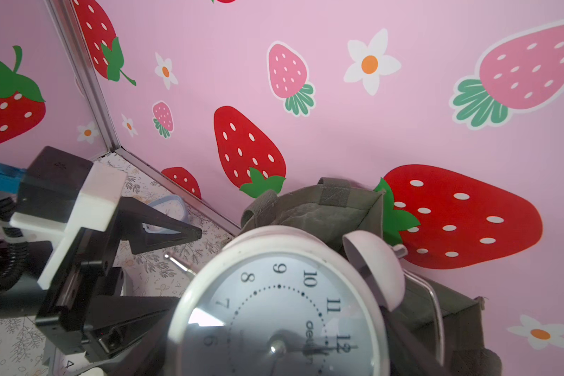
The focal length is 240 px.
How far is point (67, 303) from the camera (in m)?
0.177
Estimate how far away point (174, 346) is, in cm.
7.3
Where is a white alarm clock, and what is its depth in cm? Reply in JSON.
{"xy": [276, 332], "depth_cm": 7.4}
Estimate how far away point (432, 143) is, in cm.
28.3
